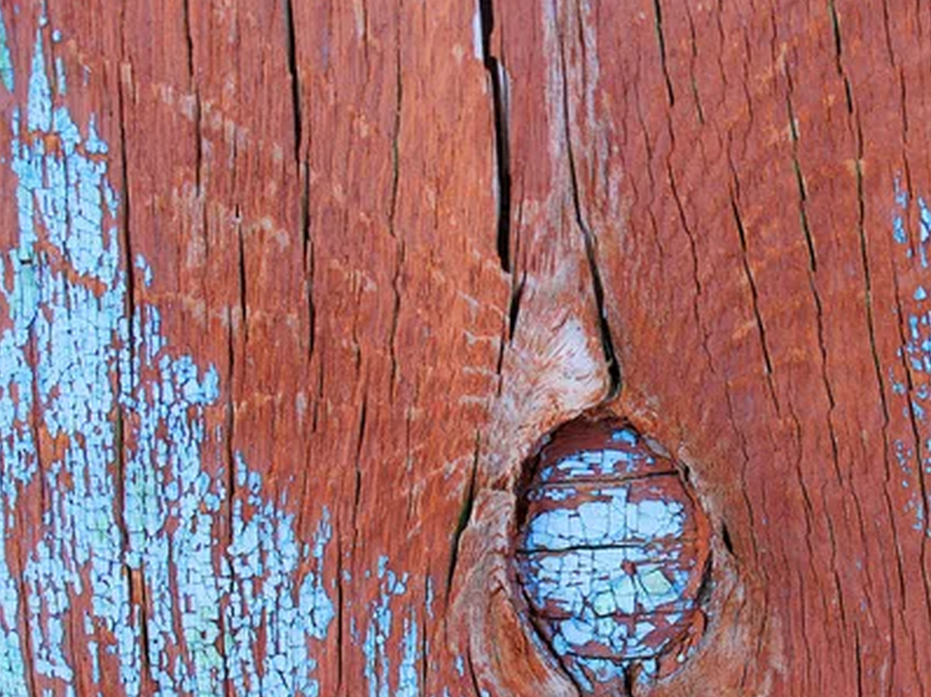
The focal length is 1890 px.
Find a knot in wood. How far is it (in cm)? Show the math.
Position in the image: (611, 550)
Opposite edges: (590, 417), (630, 667)
Size in the image = √((630 − 590)² + (667 − 417)²) = 253 px
Real size ≈ 3.9 cm
Depth = focal length × real size ÷ size in the image = 1890 × 3.9 ÷ 253 = 29.1 cm
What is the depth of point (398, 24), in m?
0.284
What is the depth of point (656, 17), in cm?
28.5
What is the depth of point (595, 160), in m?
0.287
